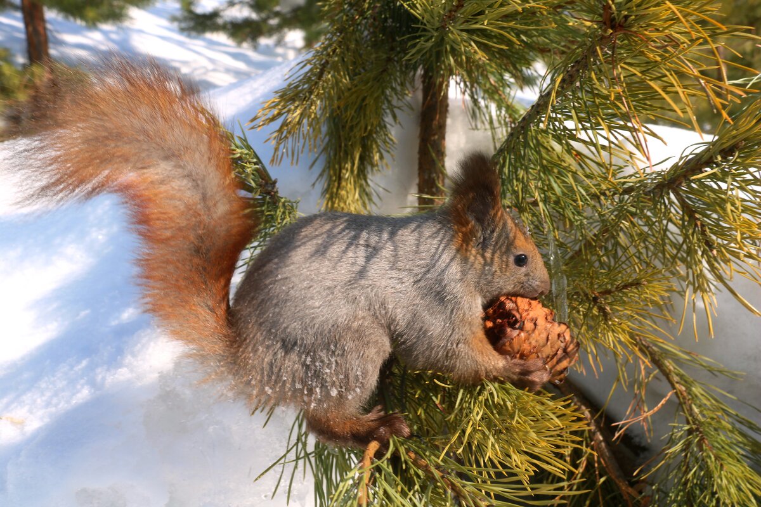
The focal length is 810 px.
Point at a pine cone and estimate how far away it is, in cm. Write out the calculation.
Position in the image: (530, 334)
Edge pixels: (488, 308), (574, 362)
Apparent size = √((574 − 488)² + (362 − 308)²) = 102 px
Physical size ≈ 5.8 cm
Depth = focal length × physical size ÷ apparent size = 810 × 5.8 ÷ 102 = 46.1 cm
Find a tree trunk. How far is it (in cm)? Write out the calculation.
Position in the image: (433, 138)
Edge pixels: (429, 204), (434, 75)
Apparent size = √((434 − 429)² + (204 − 75)²) = 129 px
Physical size ≈ 10.4 cm
Depth = focal length × physical size ÷ apparent size = 810 × 10.4 ÷ 129 = 65.3 cm
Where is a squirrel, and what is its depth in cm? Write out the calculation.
Position in the image: (300, 270)
Edge pixels: (23, 129), (540, 384)
Apparent size = √((540 − 23)² + (384 − 129)²) = 576 px
Physical size ≈ 33.5 cm
Depth = focal length × physical size ÷ apparent size = 810 × 33.5 ÷ 576 = 47.1 cm
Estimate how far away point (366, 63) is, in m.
0.577
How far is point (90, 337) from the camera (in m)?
0.608
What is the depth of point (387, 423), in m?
0.457
